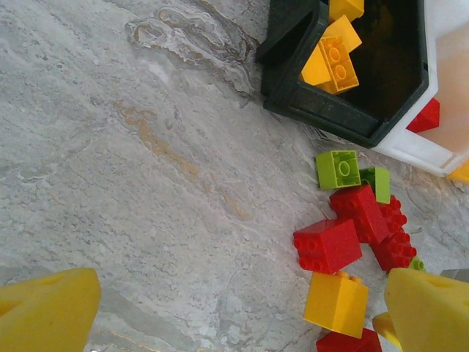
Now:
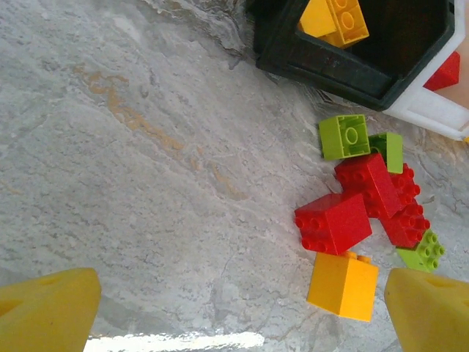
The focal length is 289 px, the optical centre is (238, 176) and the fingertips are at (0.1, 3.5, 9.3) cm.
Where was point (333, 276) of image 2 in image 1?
[327, 294]
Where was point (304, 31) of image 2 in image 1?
[304, 80]
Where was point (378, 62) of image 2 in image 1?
[367, 107]
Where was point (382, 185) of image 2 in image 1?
[372, 213]
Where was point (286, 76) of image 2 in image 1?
[288, 116]
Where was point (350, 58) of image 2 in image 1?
[342, 103]
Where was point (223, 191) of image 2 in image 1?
[231, 212]
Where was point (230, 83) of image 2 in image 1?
[240, 119]
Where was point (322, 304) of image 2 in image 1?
[317, 320]
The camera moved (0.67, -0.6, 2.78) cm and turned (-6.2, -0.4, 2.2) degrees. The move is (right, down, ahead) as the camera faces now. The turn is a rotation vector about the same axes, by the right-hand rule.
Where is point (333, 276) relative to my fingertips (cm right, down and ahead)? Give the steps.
Same point in image 1: (327, 294)
Lens distortion: small
Corrected for the turn = (327, 294) rotated by (6.2, 0.4, -2.2) degrees = (330, 256)
Parallax in y = 256 - 276 = -20 px
Pixels from centre = 256 - 176 = 80 px
Depth = (focal length * move down - pixels from centre * move ahead) / parallax = (289 * (-0.6) - 80 * 2.78) / (-20) = (-173.4 - 222.4) / (-20) = -395.8 / (-20) = 19.8 cm
Right of the camera = (x - centre x) * depth / focal length = (333 - 238) * 19.8 / 289 = 6.5 cm
Down from the camera = (y - centre y) * depth / focal length = (276 - 176) * 19.8 / 289 = 6.9 cm
Offset = (right, down, depth) - fingertips = (6.5, 6.9, 19.8) - (0.1, 3.5, 9.3) = (6.4, 3.4, 10.5) cm
Between the fingers? no
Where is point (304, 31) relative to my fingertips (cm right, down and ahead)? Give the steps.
Same point in image 1: (304, 80)
Lens distortion: small, but the point shifts too little to triangulate reliably
Depth by eye ≈ 18.5 cm
Right of the camera = (x - centre x) * depth / focal length = (304 - 238) * 18.5 / 289 = 4.2 cm
Down from the camera = (y - centre y) * depth / focal length = (31 - 176) * 18.5 / 289 = -9.3 cm
Offset = (right, down, depth) - fingertips = (4.2, -9.3, 18.5) - (0.1, 3.5, 9.3) = (4.1, -12.8, 9.2) cm
Between the fingers? no
